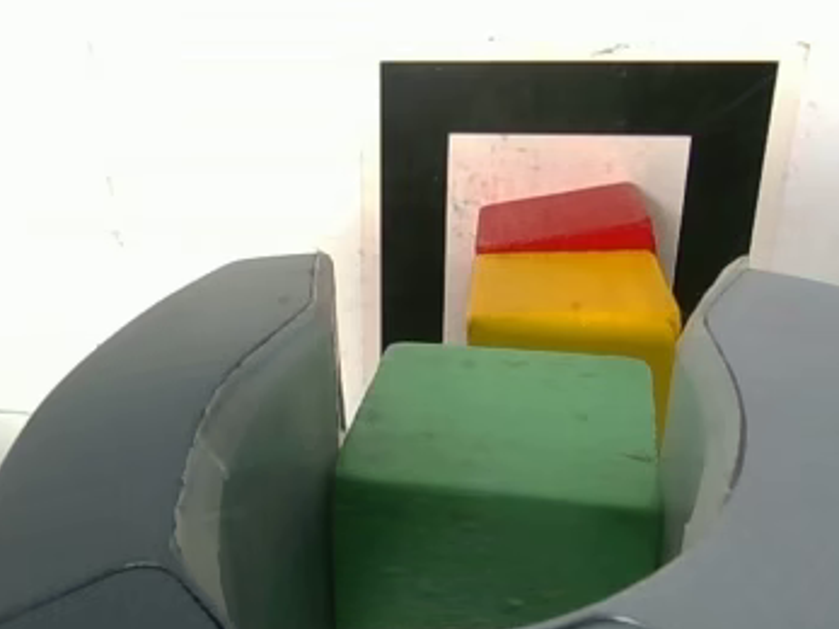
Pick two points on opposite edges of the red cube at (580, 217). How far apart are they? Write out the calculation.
Real size ~ 4.3 cm
Edge pixels: (476, 220), (650, 216)
Size in pixels = sqrt((650 - 476)**2 + (220 - 216)**2) = 174 px
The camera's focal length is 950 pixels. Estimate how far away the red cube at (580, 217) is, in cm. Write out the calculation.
Depth = focal length * real size / size in pixels = 950 * 4.3 / 174 = 23.5 cm
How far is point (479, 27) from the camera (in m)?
0.238
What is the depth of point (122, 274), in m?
0.283
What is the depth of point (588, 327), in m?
0.185
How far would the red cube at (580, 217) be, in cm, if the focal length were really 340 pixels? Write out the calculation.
Depth = focal length * real size / size in pixels = 340 * 4.3 / 174 = 8.4 cm
